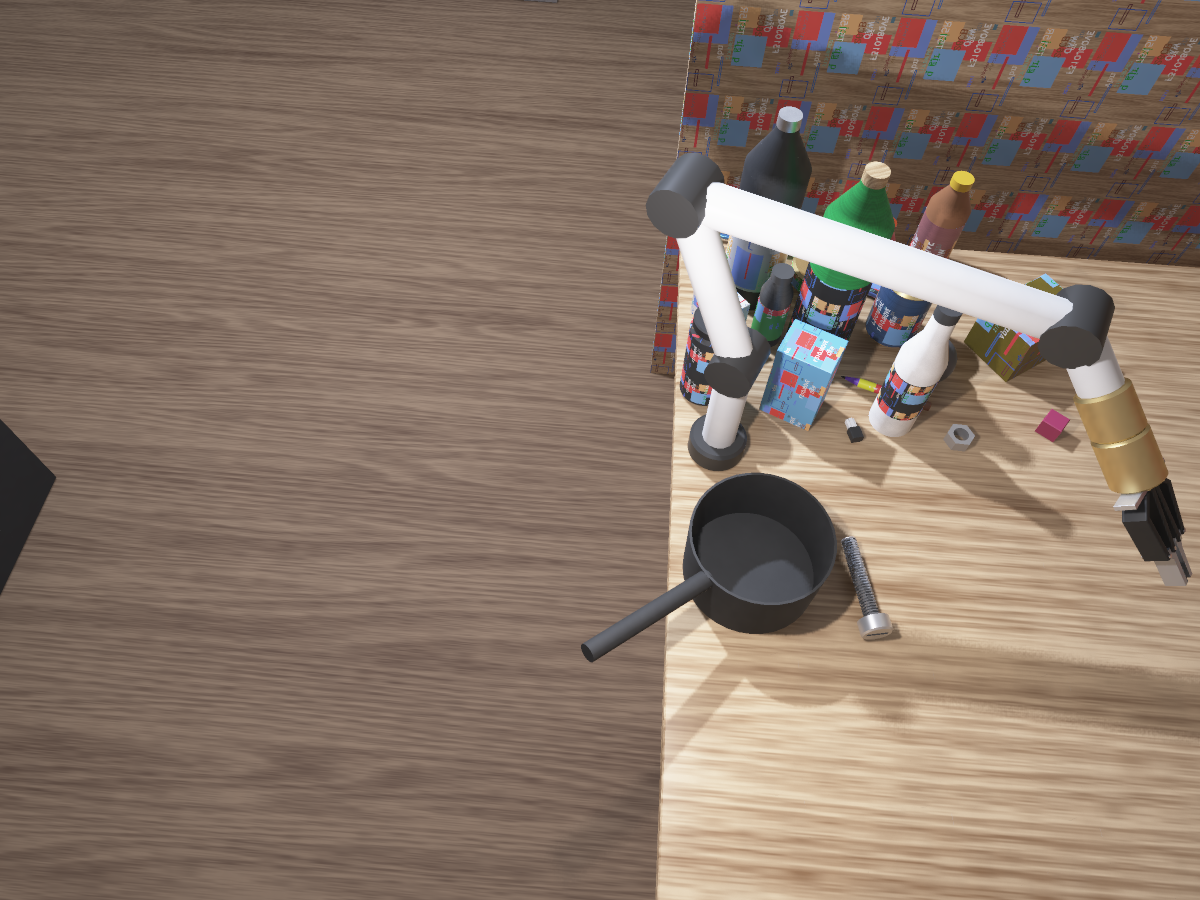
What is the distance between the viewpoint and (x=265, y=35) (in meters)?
2.736

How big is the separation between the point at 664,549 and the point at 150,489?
1094 mm

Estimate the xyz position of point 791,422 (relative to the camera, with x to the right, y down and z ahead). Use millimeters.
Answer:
(263, -38, 1208)

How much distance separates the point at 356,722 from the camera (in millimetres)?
1613

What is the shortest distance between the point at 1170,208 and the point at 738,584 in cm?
113.7

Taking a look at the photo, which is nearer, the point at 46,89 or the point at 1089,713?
the point at 1089,713

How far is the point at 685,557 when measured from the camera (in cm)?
105.4

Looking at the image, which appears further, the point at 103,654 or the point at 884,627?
the point at 103,654

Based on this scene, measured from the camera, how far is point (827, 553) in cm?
103.1

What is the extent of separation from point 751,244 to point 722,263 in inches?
12.75

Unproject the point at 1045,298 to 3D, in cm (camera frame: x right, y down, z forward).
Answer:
(43.6, -14.8, 85.9)

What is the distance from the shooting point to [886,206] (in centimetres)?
105.9

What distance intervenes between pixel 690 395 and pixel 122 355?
150.6 centimetres

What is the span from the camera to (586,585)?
1772 mm

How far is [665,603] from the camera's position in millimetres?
949

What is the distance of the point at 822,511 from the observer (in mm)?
1032

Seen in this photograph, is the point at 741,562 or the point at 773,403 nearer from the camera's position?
the point at 741,562

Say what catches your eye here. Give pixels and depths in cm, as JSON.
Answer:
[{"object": "pot", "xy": [745, 555], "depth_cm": 109.6}, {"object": "plug", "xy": [853, 431], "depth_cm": 119.2}]
